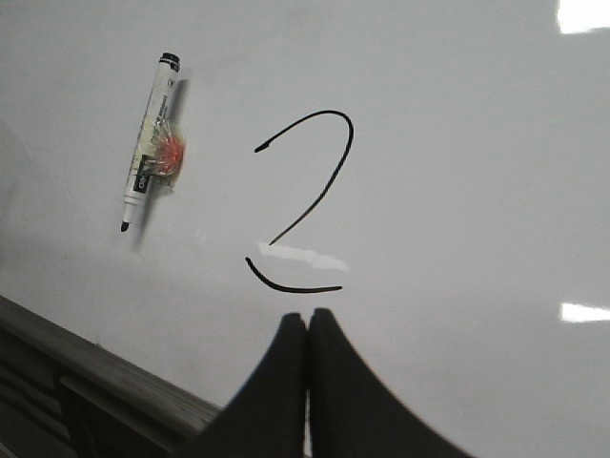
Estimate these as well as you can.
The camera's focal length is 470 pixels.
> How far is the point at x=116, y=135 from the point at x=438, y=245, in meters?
Approximately 0.308 meters.
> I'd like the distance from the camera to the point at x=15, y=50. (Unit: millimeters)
Estimated at 566 millimeters.
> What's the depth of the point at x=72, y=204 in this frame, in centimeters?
Close to 43.5 centimeters.
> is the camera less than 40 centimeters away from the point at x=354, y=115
yes
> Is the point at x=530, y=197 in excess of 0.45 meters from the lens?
no
